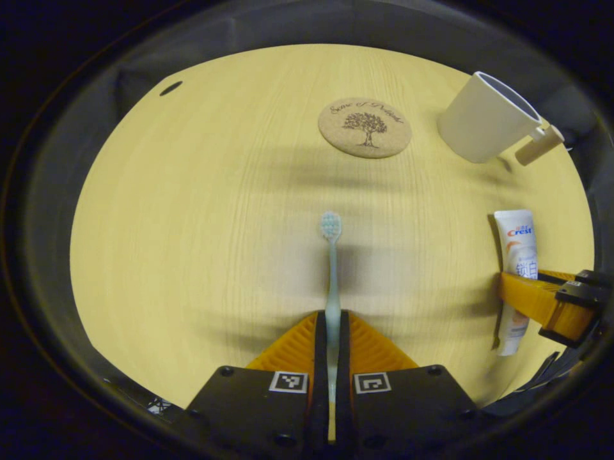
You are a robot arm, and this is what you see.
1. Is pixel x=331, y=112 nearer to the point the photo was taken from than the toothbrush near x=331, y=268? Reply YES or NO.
NO
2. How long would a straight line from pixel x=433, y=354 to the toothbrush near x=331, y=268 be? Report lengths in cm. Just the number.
12.3
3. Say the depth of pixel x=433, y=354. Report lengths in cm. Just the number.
11.2
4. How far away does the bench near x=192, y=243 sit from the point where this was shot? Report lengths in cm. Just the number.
14.3
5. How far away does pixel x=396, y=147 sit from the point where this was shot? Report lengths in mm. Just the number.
141
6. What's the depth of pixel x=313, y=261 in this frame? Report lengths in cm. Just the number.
13.5
